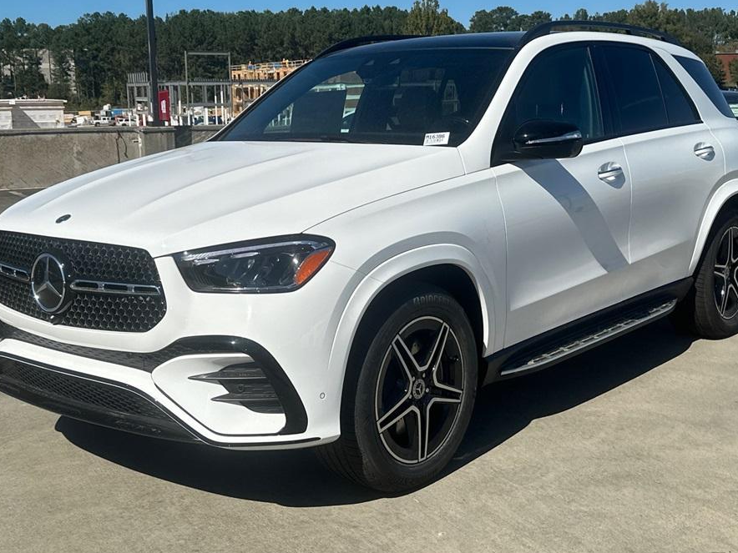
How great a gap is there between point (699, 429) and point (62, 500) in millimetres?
2853

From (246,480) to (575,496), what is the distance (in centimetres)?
132

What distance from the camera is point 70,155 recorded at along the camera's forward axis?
1628 centimetres

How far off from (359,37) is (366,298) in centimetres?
259

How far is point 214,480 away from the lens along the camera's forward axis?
12.9 feet

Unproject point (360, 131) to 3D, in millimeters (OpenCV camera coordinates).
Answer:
(-41, -677, 4457)

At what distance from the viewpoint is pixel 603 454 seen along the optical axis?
416 cm

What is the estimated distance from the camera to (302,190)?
3.54m

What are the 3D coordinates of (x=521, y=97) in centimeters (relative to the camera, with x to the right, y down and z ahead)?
(70, -82, 439)

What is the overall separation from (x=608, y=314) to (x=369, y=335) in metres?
1.81

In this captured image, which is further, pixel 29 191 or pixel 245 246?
pixel 29 191

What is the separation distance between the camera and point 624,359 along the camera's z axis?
5688 millimetres

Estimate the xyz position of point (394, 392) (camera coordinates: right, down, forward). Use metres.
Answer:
(0.10, 0.44, 3.66)

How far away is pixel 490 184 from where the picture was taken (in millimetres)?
4030

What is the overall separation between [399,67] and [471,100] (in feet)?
1.94

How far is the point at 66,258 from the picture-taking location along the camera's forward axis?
351 cm

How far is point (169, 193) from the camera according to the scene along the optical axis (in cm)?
370

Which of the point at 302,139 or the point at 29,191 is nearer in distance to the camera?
the point at 302,139

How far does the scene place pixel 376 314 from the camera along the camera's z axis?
3.50m

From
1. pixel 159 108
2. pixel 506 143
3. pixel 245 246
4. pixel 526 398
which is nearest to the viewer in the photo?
pixel 245 246

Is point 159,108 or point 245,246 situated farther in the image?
point 159,108

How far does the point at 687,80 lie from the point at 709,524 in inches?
121

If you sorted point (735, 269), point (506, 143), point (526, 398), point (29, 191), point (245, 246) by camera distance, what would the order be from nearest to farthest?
point (245, 246) < point (506, 143) < point (526, 398) < point (735, 269) < point (29, 191)
